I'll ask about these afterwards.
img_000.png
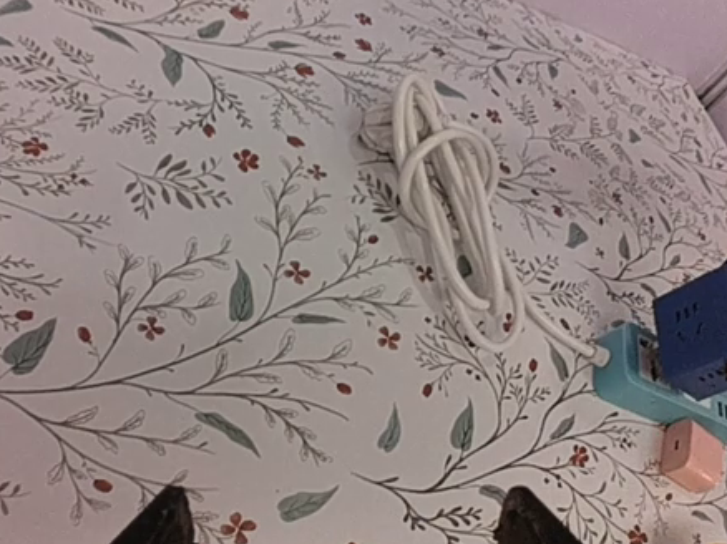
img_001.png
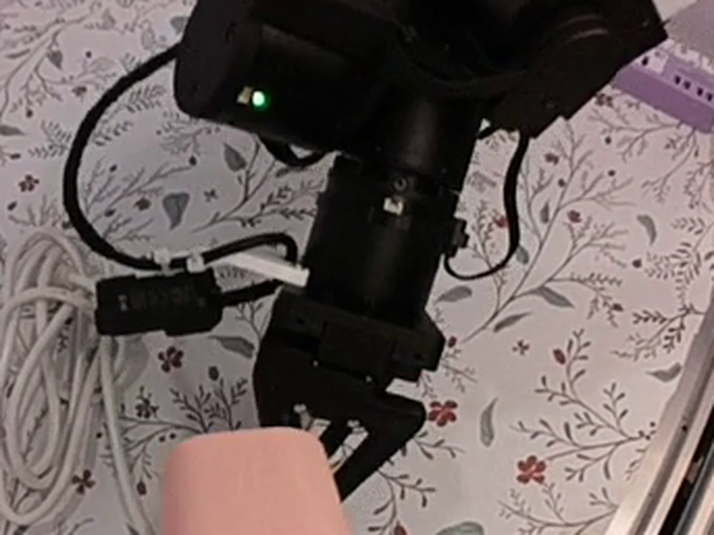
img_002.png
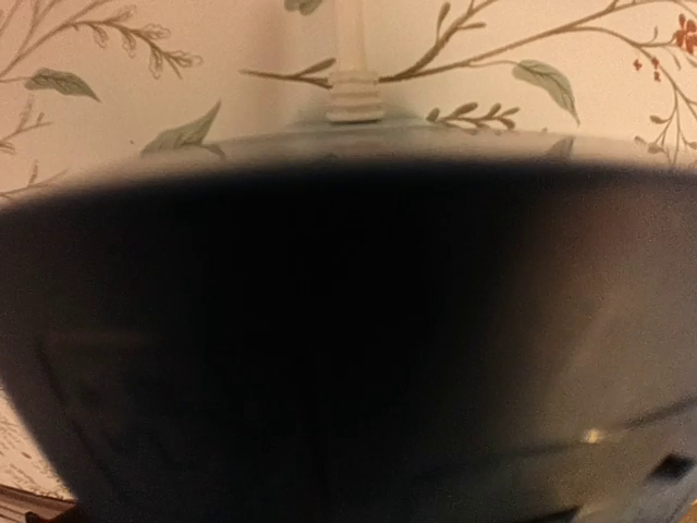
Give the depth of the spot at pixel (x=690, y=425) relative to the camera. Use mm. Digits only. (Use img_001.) 416
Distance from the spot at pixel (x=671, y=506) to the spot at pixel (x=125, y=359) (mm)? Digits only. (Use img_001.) 351
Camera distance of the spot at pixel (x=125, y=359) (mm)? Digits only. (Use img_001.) 422
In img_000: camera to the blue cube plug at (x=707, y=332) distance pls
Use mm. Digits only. 296
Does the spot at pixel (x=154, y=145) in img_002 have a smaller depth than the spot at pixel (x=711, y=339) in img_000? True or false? true
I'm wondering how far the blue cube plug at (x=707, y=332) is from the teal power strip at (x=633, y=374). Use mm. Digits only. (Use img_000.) 60
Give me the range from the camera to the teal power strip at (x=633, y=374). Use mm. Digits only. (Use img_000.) 340
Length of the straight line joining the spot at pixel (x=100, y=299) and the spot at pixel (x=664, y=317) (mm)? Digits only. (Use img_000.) 330
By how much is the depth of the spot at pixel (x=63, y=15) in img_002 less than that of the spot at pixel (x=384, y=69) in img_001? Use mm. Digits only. 170
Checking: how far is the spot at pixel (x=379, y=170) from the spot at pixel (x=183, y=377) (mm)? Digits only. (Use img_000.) 194
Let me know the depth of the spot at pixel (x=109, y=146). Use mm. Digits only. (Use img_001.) 527
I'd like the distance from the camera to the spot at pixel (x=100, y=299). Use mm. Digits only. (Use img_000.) 255
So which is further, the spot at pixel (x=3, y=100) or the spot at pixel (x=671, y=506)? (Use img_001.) spot at pixel (x=3, y=100)
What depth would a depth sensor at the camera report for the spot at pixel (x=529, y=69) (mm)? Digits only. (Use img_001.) 230
